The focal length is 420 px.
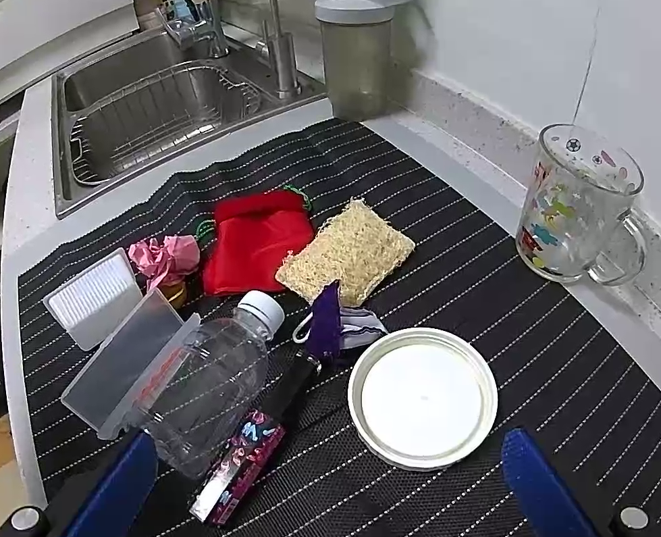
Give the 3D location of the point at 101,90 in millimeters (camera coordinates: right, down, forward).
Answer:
(-598, -488, 913)

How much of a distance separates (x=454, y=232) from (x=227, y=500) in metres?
0.281

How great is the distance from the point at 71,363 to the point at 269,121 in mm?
364

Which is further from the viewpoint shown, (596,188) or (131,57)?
(131,57)

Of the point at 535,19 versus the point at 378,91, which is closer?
the point at 535,19

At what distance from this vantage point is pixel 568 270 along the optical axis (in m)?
0.299

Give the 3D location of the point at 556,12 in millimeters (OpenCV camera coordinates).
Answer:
(191, -226, 269)

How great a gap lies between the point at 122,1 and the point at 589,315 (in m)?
1.196

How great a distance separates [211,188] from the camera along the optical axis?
41.5 cm

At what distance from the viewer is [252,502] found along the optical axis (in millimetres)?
224

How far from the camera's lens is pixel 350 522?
0.700 feet

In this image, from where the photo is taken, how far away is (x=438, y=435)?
23.4 cm

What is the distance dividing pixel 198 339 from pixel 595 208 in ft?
0.917

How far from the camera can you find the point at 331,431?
0.833ft

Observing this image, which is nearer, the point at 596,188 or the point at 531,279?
the point at 596,188

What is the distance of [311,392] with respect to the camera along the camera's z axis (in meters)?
0.269

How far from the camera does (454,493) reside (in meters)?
0.220
